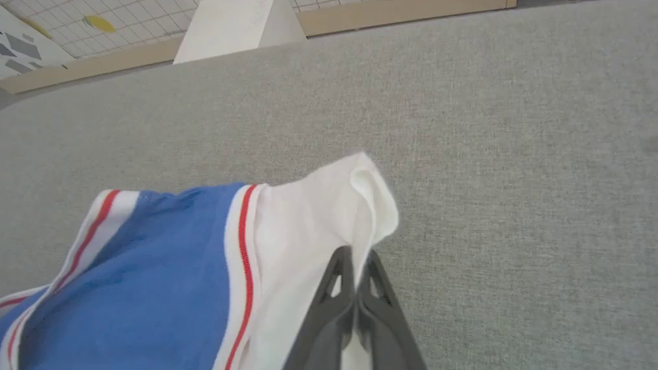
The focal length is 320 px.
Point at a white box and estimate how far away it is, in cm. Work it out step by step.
Position in the image: (232, 22)
Opposite edges: (186, 32), (293, 11)
Size in the image = √((293 - 186)² + (32 - 11)²) = 109 px
Actual size ≈ 25.2 cm
Distance = focal length × actual size / size in the image = 320 × 25.2 / 109 = 74.0 cm
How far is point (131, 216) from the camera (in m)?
0.191
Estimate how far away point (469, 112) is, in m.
0.182
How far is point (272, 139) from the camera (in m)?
0.216
